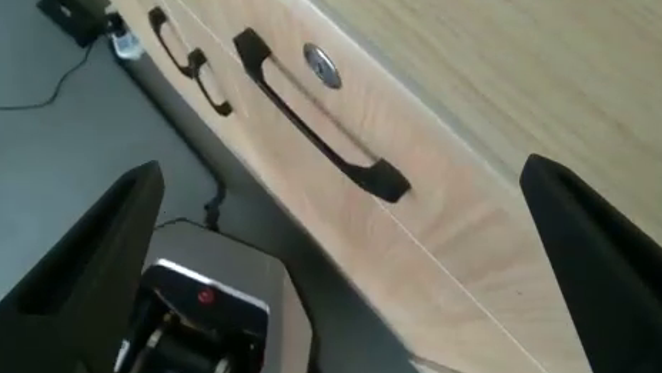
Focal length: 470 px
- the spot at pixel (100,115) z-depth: 1.134m
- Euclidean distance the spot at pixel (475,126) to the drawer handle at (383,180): 0.070m
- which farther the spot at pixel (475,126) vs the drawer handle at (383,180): the drawer handle at (383,180)
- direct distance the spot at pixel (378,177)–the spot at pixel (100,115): 1.100m
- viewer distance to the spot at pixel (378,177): 0.227m
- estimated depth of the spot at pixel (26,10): 1.203m
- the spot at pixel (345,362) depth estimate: 0.988m
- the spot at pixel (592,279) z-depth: 0.094m
